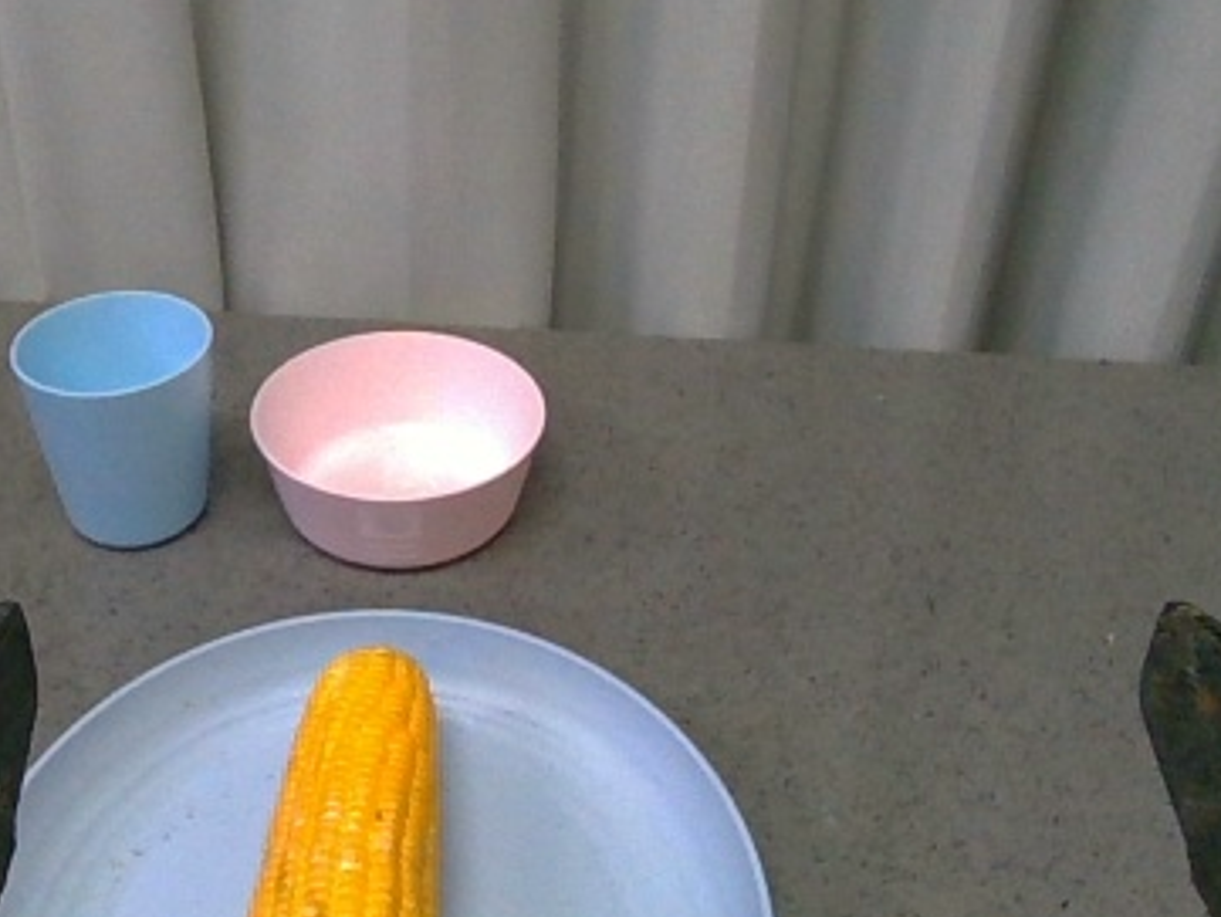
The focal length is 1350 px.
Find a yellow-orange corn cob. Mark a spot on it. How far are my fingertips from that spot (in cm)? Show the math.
Where the fingertips would meet: pixel (557, 636), depth ≈ 10.0 cm
Yellow-orange corn cob: pixel (333, 895), depth ≈ 34.5 cm
Forward = object depth - fingertip depth = 34.5 - 10.0 = 24.5 cm
Right of the fingertips ≈ -3.8 cm
Down from the fingertips ≈ 12.2 cm
Straight-line distance = √(forward² + right² + down²) = √(24.5² + (-3.8)² + 12.2²) = 27.6 cm
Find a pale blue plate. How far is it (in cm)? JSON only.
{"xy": [637, 864], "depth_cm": 40.5}
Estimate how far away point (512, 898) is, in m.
0.396
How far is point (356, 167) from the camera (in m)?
0.675
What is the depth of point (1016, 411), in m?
0.639
